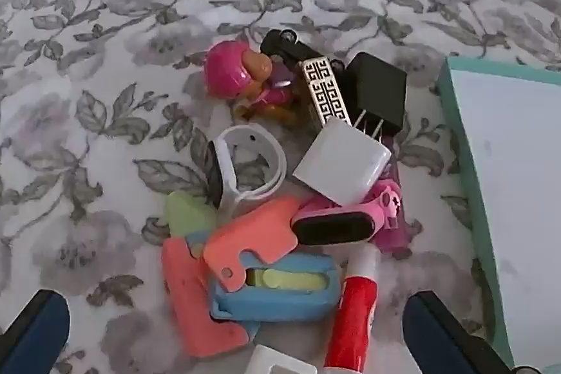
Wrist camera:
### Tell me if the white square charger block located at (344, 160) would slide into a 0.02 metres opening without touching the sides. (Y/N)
N

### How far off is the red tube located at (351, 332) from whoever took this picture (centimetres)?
17.5 centimetres

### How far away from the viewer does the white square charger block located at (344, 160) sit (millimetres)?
205 millimetres

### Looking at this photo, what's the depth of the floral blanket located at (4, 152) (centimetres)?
28.3 centimetres

